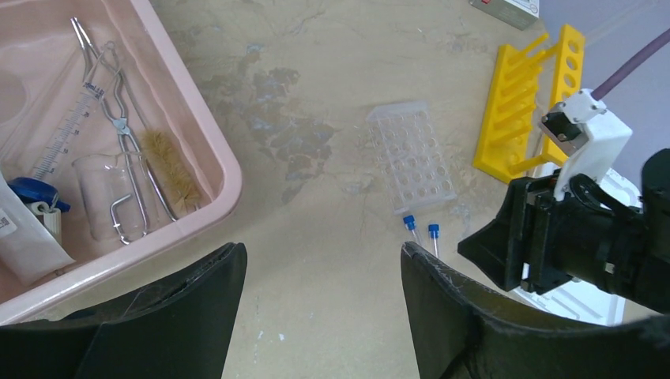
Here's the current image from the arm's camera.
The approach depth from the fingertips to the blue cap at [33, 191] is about 3.9 inches.
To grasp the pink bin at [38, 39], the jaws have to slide left.
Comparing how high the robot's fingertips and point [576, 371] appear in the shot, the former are higher.
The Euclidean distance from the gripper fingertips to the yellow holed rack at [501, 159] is 16.6 inches.
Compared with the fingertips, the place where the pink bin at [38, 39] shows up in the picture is higher.
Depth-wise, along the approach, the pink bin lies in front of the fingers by 10.1 inches.
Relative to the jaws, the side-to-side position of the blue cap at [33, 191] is 9.2 inches to the left.
